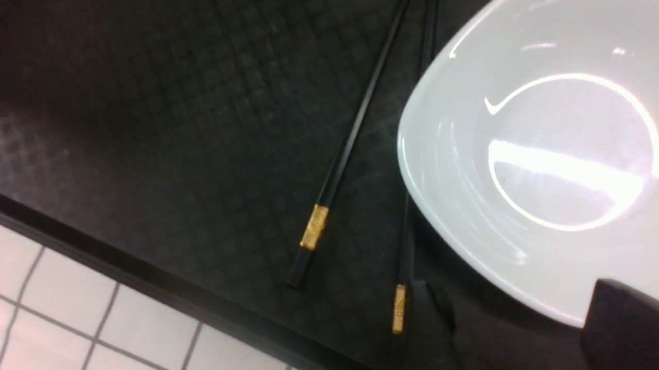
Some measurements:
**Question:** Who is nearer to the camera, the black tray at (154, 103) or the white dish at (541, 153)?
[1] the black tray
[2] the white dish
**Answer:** 2

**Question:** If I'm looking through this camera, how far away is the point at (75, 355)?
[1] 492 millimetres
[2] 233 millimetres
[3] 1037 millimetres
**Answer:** 2

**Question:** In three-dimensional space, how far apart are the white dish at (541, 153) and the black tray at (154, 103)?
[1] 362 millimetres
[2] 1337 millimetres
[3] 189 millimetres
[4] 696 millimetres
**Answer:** 3

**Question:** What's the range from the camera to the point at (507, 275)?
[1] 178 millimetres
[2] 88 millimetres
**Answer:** 1

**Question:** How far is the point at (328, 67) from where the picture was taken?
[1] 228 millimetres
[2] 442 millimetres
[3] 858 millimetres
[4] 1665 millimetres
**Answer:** 1

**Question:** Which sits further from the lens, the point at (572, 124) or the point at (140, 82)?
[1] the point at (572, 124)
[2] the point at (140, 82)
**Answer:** 2

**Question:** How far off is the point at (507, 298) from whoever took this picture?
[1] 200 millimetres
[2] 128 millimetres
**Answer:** 1

